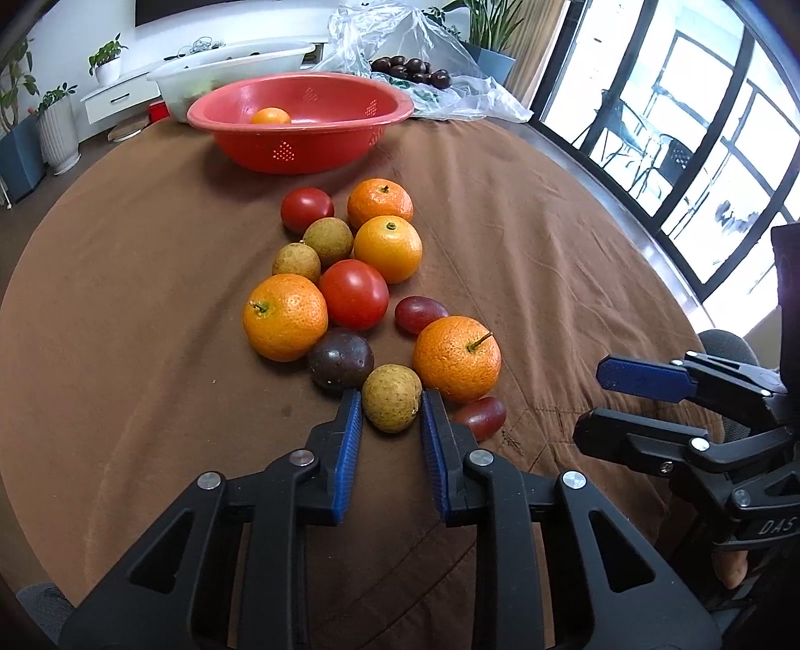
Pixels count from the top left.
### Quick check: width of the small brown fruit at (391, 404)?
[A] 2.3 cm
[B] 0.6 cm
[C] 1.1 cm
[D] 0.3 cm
[A]

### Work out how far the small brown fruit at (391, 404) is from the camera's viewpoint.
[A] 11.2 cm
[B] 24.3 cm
[A]

